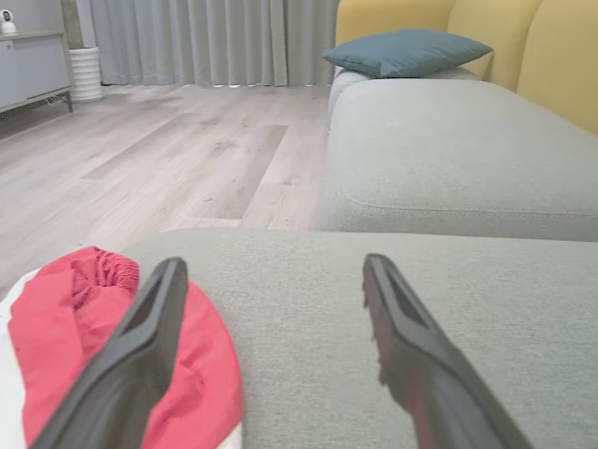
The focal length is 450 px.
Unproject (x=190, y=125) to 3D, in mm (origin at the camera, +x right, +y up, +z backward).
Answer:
(-608, 554, -2486)

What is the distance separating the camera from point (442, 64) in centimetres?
169.8

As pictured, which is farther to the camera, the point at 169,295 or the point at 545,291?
the point at 545,291

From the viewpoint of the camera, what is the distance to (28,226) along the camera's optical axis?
4.396 ft

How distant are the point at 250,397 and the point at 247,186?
1.392 meters

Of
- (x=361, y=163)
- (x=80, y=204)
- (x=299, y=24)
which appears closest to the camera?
(x=361, y=163)

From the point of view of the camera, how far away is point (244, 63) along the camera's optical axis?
3.703 meters

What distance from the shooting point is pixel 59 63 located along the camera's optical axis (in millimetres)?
2718

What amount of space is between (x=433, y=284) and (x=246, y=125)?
2.206 m

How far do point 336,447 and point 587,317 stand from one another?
0.226m

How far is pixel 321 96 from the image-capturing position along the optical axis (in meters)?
3.259

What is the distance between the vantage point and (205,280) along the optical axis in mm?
408

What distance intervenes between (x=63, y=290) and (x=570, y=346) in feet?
1.163

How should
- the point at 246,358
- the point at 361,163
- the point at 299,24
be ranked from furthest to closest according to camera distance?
the point at 299,24
the point at 361,163
the point at 246,358

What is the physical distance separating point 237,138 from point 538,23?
4.391 feet

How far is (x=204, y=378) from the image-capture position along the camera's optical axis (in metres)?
0.276

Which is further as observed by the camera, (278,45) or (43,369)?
(278,45)

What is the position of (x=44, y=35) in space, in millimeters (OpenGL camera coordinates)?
(-1507, 1124, -2542)

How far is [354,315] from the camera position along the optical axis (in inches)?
13.78

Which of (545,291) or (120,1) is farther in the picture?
(120,1)

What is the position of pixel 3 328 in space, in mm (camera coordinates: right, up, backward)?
(-204, -72, -291)

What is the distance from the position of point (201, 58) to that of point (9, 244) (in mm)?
2877

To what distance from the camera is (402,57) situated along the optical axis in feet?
5.373
